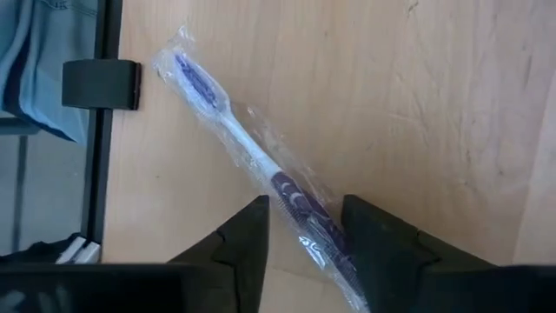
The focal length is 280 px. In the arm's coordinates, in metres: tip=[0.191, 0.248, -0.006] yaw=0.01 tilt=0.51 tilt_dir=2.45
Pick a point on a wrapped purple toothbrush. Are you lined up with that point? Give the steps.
Wrapped purple toothbrush: pixel (248, 149)
Spot straight below the gripper: (306, 205)
Gap right in the picture ~ -0.018 m
Gap up in the picture ~ 0.022 m
Picture right, in the arm's axes = (cos(yaw), sin(yaw)) = (cos(0.01), sin(0.01)) = (1.000, 0.010)
Picture up, in the arm's axes = (-sin(yaw), cos(yaw)) = (-0.010, 1.000)
Move = gap right * picture right + gap up * picture up = -0.018 * (1.000, 0.010) + 0.022 * (-0.010, 1.000) = (-0.018, 0.022) m
Goal = tip + move = (0.191, 0.248) + (-0.018, 0.022) = (0.173, 0.270) m
Length of the move = sqrt((-0.018)**2 + 0.022**2) = 0.028 m
Lined up (within 0.02 m)? 0.028 >= 0.02, so no
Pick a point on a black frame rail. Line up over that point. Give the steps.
Black frame rail: pixel (98, 165)
Spot straight below the gripper: (306, 205)
Gap right in the picture ~ -0.098 m
Gap up in the picture ~ 0.014 m
Picture right, in the arm's axes = (cos(yaw), sin(yaw)) = (cos(0.01), sin(0.01)) = (1.000, 0.010)
Picture up, in the arm's axes = (-sin(yaw), cos(yaw)) = (-0.010, 1.000)
Move = gap right * picture right + gap up * picture up = -0.098 * (1.000, 0.010) + 0.014 * (-0.010, 1.000) = (-0.098, 0.013) m
Goal = tip + move = (0.191, 0.248) + (-0.098, 0.013) = (0.093, 0.261) m
Length of the move = sqrt((-0.098)**2 + 0.013**2) = 0.099 m
Lined up to begin with (within 0.02 m)? 0.099 >= 0.02, so no
